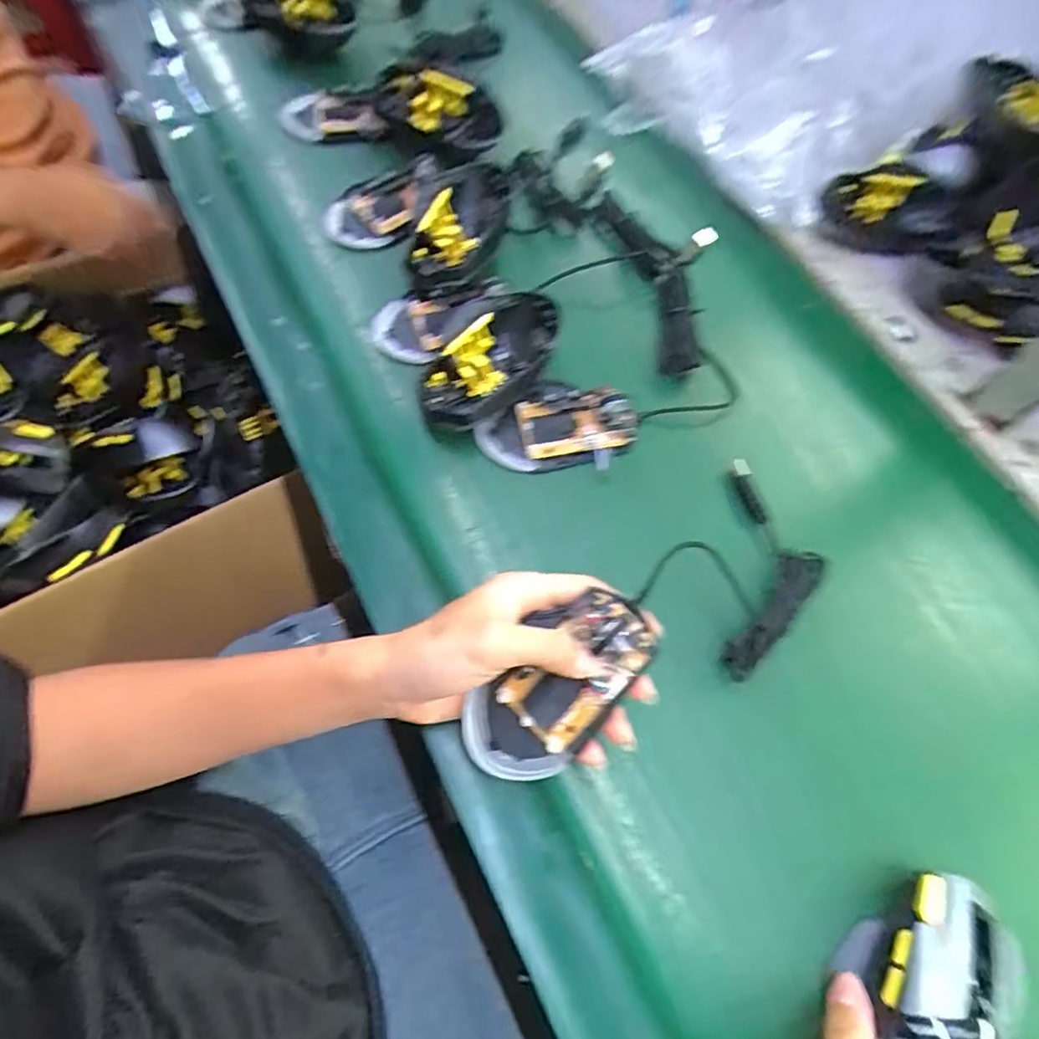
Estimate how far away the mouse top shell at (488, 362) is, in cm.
42.6
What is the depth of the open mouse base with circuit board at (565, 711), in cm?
30.8
